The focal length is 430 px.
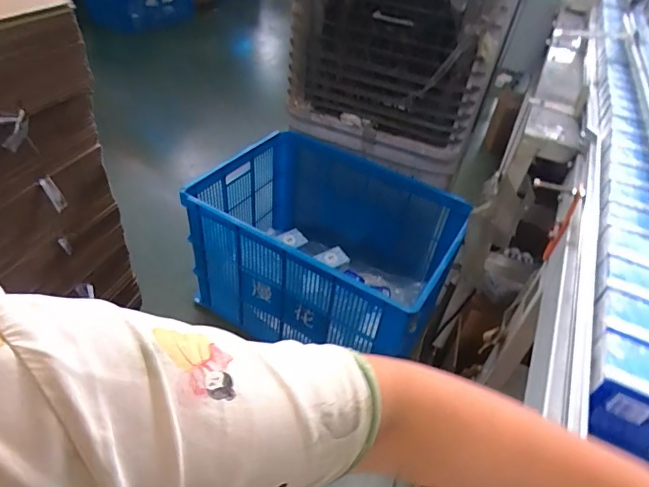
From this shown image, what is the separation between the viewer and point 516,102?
2345 mm

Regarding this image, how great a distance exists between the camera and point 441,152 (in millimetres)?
1457

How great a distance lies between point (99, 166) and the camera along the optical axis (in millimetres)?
963

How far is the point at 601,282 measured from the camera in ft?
1.658

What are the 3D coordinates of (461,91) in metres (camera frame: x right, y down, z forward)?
(0.414, -0.459, 1.314)

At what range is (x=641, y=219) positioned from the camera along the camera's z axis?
0.596 m

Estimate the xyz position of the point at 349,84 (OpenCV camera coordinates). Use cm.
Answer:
(8.2, -53.0, 144.2)

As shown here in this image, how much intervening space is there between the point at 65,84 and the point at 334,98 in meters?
0.917

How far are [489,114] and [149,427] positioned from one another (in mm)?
2895

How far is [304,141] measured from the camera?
153.5 centimetres

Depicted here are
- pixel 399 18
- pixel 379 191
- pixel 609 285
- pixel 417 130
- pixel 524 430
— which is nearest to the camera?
pixel 524 430

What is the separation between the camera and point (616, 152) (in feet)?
2.395

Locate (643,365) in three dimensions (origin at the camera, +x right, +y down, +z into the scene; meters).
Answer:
(0.306, 0.117, 0.416)

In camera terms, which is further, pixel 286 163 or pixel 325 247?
pixel 325 247

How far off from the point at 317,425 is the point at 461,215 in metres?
1.344

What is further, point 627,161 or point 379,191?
point 379,191

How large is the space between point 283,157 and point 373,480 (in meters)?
1.068

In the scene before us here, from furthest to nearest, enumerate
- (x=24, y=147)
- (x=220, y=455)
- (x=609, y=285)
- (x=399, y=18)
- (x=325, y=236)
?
(x=325, y=236) > (x=399, y=18) > (x=24, y=147) > (x=609, y=285) > (x=220, y=455)

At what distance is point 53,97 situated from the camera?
2.436ft

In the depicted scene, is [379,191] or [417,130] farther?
[379,191]

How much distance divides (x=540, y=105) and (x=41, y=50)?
1.029m

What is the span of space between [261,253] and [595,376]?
3.104ft

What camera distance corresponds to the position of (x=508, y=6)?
116.6cm
